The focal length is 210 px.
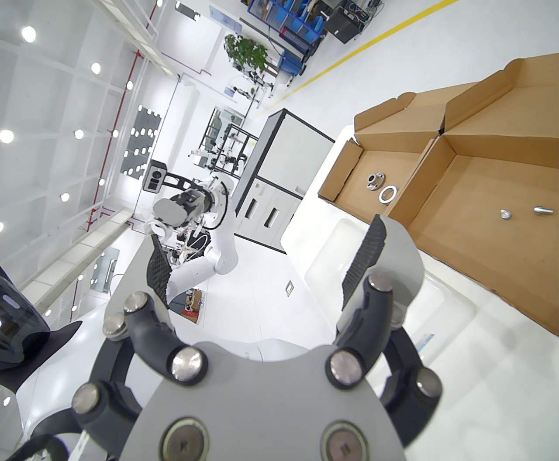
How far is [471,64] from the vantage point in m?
1.16

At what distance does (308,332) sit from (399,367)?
83.14 inches

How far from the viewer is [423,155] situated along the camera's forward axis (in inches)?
16.03

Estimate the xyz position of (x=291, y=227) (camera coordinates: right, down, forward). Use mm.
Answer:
(113, 20, 1014)

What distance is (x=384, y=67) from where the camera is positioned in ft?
6.69

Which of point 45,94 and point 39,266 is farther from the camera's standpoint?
point 39,266

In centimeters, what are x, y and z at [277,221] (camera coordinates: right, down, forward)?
(5.5, -1.2, 123.8)

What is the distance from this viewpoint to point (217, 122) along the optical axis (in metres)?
5.52

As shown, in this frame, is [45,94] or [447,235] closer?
[447,235]

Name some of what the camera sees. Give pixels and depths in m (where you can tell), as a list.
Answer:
- flat washer (388, 193): 0.534 m
- bolt (541, 210)

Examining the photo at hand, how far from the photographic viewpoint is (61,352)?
35.3 centimetres

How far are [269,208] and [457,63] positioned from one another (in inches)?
64.54

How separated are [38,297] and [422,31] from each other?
264.30 inches

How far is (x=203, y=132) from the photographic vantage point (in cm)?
558.4

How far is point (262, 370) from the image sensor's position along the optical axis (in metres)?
0.06

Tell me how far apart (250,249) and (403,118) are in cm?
389.7

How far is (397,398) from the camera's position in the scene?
0.06 metres

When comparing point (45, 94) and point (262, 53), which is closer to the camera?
point (45, 94)
